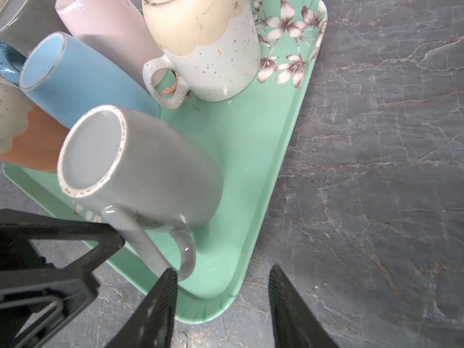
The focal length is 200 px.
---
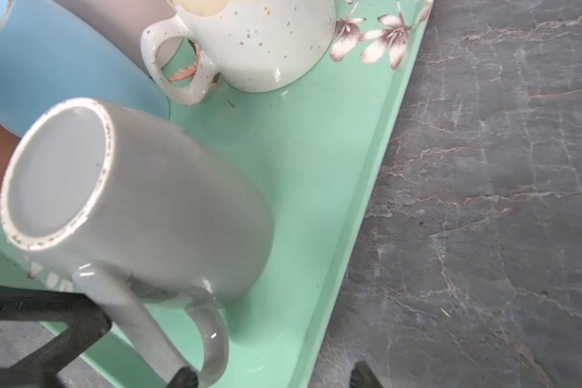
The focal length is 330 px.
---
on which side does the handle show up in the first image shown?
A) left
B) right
A
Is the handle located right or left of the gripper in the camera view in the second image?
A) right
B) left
B
